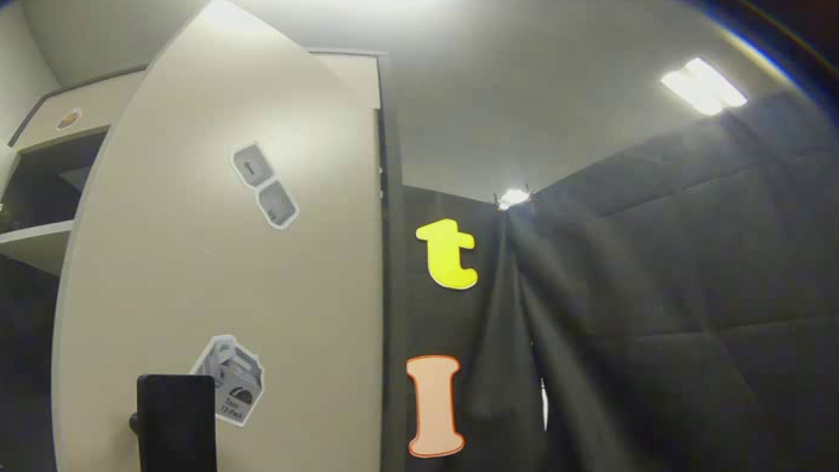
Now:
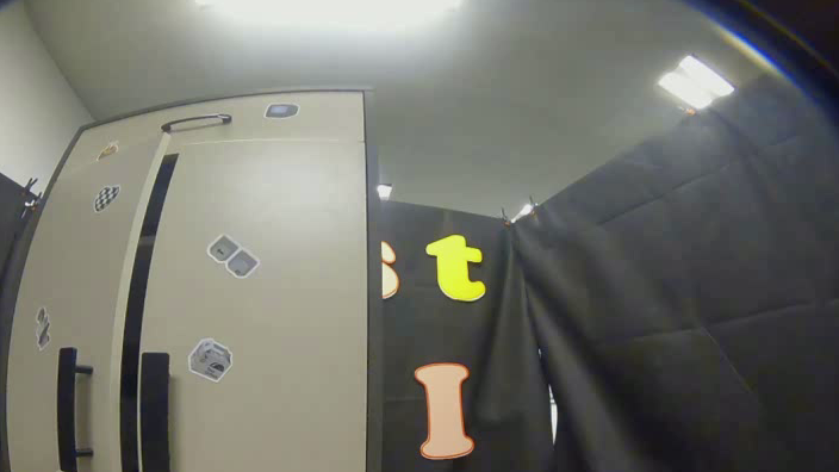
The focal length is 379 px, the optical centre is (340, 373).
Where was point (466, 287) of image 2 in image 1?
[458, 275]
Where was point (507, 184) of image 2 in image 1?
[498, 168]
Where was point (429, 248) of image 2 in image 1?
[420, 232]
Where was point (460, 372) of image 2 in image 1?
[451, 365]
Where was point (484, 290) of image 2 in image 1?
[476, 278]
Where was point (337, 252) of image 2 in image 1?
[350, 235]
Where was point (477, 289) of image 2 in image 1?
[469, 276]
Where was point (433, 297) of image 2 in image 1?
[423, 284]
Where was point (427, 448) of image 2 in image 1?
[416, 446]
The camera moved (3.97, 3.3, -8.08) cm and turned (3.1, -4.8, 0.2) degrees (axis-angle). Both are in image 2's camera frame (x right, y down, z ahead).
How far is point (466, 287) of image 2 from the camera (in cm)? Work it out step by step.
Match in image 1: (458, 275)
Lens distortion: too large to triangulate
Estimated depth ≈ 116.5 cm
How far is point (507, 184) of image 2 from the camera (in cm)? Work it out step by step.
Match in image 1: (498, 168)
Lens distortion: too large to triangulate
Estimated depth ≈ 116.5 cm
